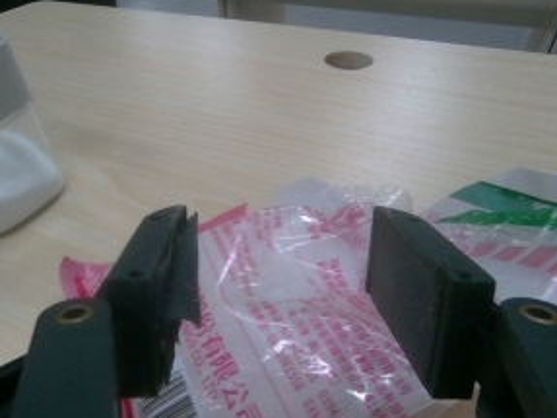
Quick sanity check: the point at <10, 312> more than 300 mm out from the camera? No.
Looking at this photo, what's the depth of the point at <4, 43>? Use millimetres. It's roughly 211 mm from the lens.
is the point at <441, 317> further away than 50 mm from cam Yes.
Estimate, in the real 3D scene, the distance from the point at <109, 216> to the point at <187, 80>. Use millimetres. It's about 206 mm.
